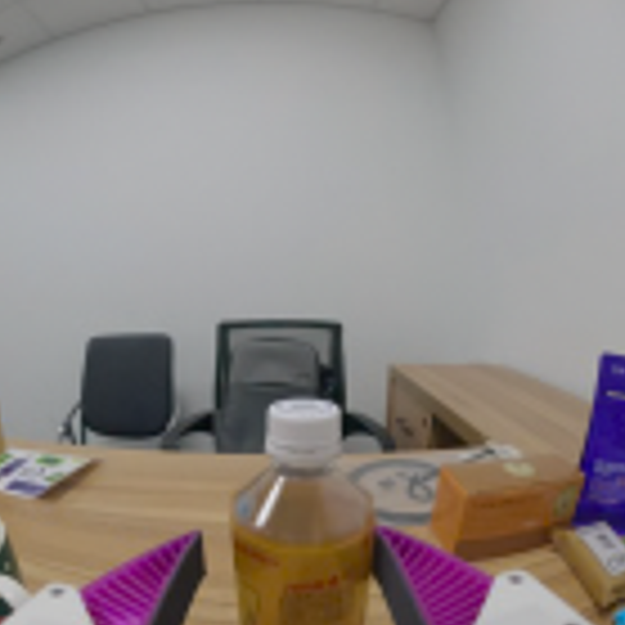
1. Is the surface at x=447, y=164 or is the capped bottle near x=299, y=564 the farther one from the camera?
the surface at x=447, y=164
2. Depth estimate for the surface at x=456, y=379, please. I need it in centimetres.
114.1cm
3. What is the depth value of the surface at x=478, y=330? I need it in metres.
1.570m
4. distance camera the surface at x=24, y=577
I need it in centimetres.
25.6cm
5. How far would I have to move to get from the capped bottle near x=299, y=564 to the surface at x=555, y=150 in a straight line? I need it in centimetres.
132.4cm
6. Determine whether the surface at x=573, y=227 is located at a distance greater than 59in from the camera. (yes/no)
no
